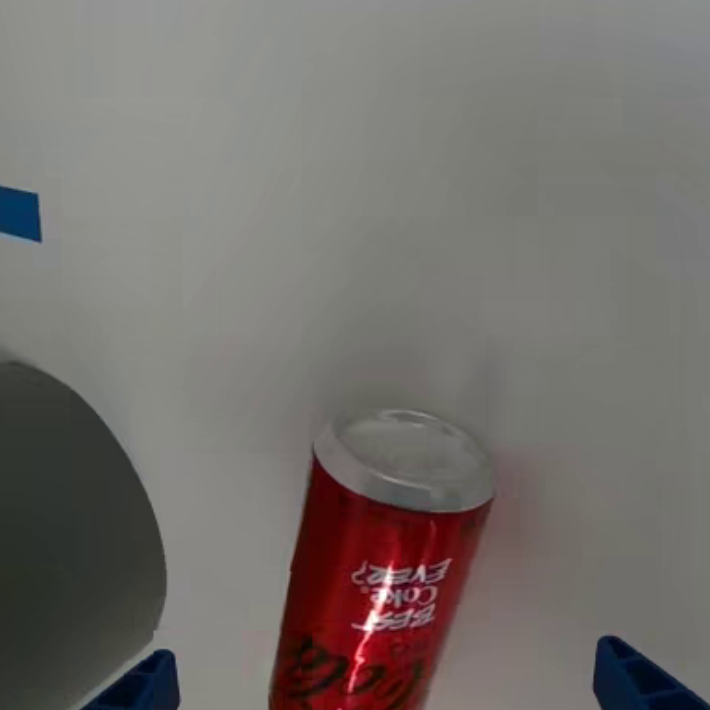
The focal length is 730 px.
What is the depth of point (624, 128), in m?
0.17
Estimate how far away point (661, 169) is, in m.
0.17
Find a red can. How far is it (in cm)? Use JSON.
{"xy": [389, 537], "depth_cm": 18.6}
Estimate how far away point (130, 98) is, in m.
0.25
